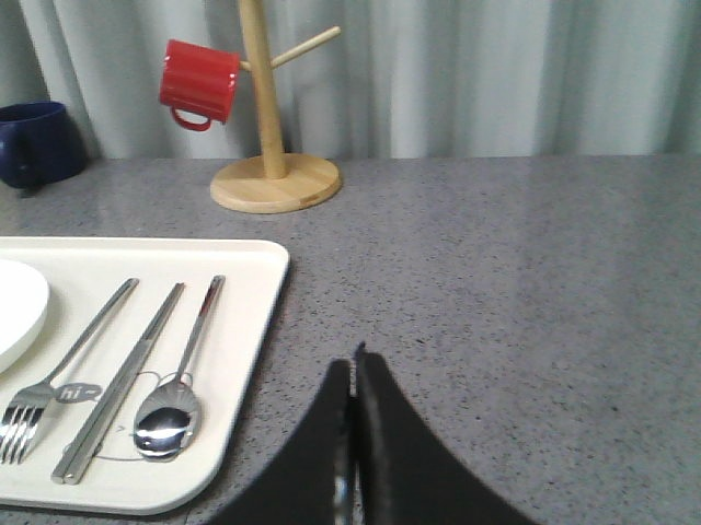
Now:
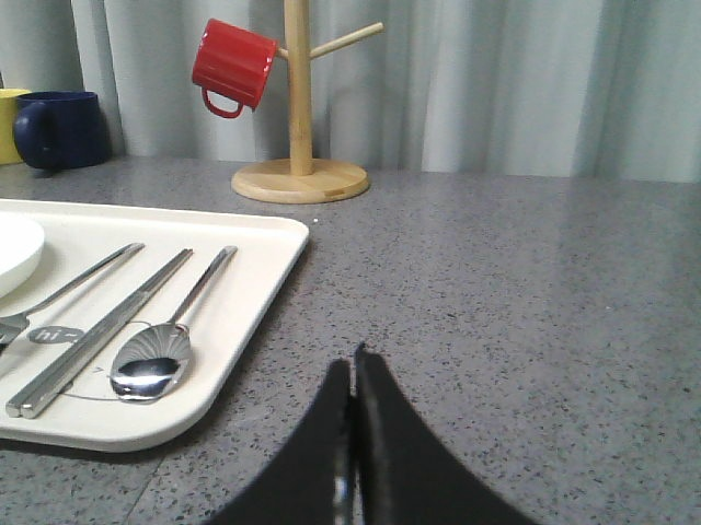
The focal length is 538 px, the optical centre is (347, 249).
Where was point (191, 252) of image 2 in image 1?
[183, 286]
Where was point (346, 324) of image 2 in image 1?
[329, 358]
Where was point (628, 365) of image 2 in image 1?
[566, 383]
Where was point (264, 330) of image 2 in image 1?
[258, 372]
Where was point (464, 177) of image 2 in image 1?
[432, 164]
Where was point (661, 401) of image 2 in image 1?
[590, 420]
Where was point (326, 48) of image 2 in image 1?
[287, 57]
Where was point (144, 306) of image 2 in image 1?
[149, 355]
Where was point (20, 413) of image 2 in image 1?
[64, 481]
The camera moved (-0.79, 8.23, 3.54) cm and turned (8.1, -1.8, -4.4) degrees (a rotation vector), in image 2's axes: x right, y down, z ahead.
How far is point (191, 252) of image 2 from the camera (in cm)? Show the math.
In image 1: (183, 286)
Lens distortion: small
Corrected for the turn = (183, 286) rotated by (-8.1, 1.8, 4.4) degrees = (193, 351)
Shift in y = 351 - 252 = 99 px
Pixels from centre = 351 - 249 = 102 px
Depth = (focal length * move down - pixels from centre * move ahead) / shift = (538 * 8.23 - 102 * 3.54) / 99 = (4427.74 - 361.08) / 99 = 4066.66 / 99 = 41.1 cm
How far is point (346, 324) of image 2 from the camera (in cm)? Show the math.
In image 1: (329, 358)
Lens distortion: small
Corrected for the turn = (329, 358) rotated by (-8.1, 1.8, 4.4) degrees = (334, 439)
Shift in y = 439 - 324 = 115 px
Pixels from centre = 439 - 249 = 190 px
Depth = (focal length * move down - pixels from centre * move ahead) / shift = (538 * 8.23 - 190 * 3.54) / 115 = (4427.74 - 672.6) / 115 = 3755.14 / 115 = 32.7 cm
